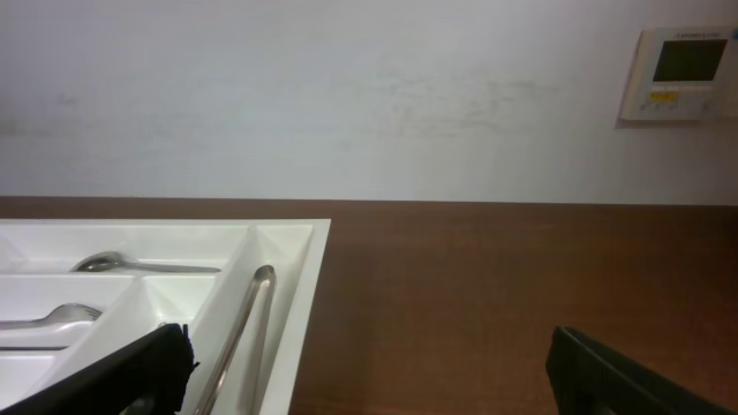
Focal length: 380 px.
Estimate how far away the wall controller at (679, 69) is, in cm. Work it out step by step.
Actual size ≈ 12.7 cm
Edge pixels: (679, 28), (679, 120)
Size in pixels = 120 − 28 = 92 px
Distance = focal length × actual size ÷ size in pixels = 380 × 12.7 ÷ 92 = 52.5 cm
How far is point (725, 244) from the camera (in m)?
0.493
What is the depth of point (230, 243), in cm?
46.9
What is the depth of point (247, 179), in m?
0.649
